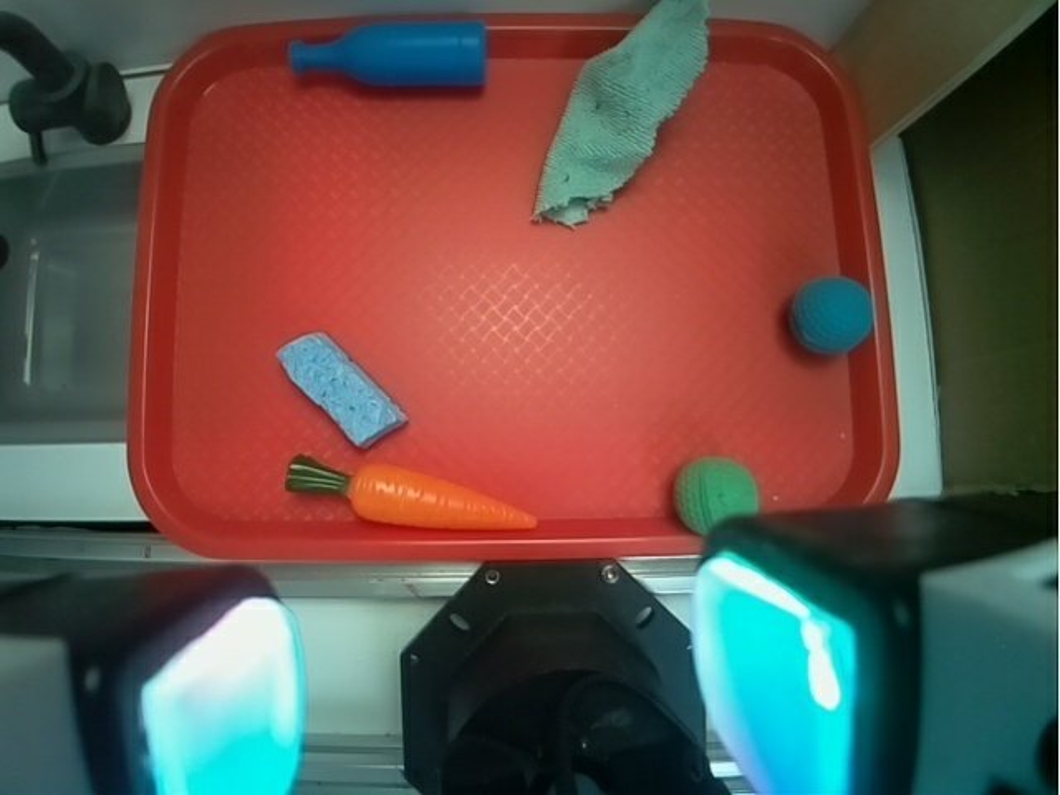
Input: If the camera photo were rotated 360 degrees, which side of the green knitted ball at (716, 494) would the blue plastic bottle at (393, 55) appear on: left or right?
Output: Left.
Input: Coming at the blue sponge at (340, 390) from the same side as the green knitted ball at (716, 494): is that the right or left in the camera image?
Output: Right.
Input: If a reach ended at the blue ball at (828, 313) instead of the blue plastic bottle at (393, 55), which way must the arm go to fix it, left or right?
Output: Left.
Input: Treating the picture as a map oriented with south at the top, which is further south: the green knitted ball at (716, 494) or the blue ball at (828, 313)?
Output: The blue ball.
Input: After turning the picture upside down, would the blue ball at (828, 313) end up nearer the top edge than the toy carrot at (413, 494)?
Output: No.
